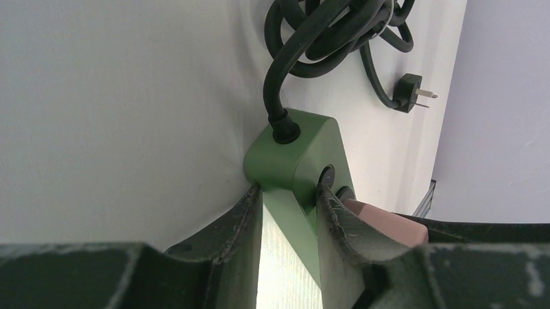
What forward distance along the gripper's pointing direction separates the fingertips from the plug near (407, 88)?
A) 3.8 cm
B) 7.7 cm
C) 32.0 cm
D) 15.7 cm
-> D
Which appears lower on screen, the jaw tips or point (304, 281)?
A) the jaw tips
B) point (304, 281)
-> B
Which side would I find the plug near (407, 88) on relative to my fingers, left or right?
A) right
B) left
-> A
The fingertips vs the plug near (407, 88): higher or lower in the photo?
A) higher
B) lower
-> B
